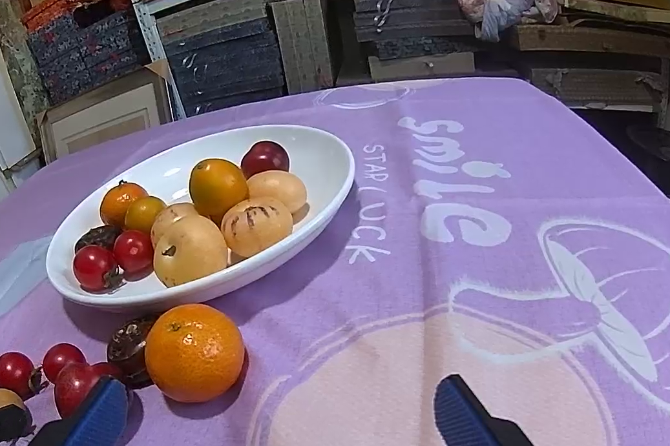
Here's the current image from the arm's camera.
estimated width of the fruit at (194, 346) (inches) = 1.8
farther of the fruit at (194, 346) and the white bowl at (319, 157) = white bowl
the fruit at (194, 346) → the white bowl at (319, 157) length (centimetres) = 21.1
